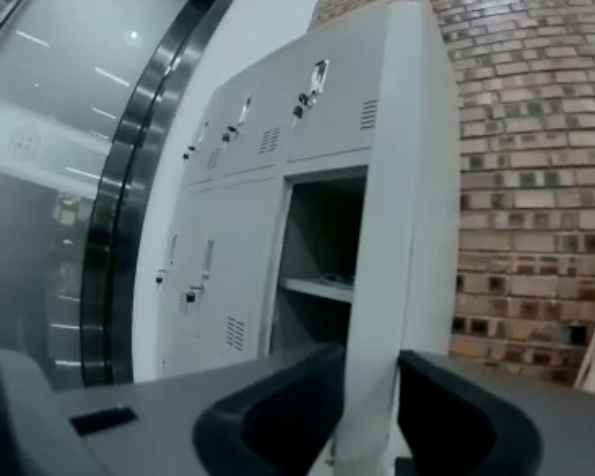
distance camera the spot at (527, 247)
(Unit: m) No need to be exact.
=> 0.47 meters
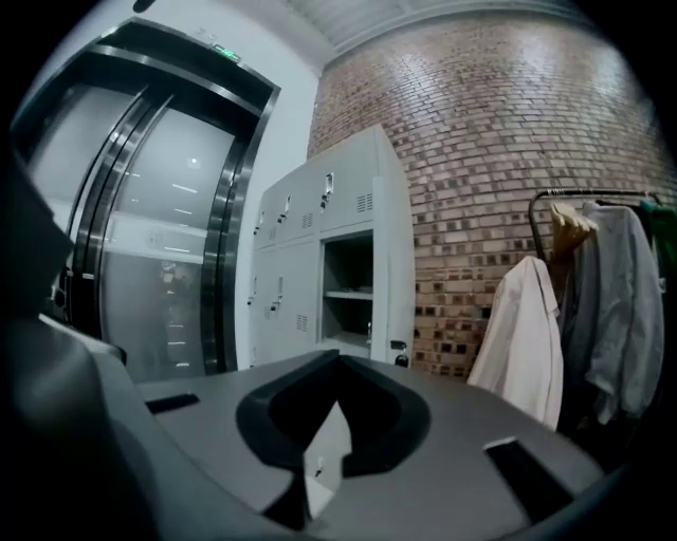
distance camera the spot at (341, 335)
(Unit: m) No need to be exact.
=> 0.72 meters
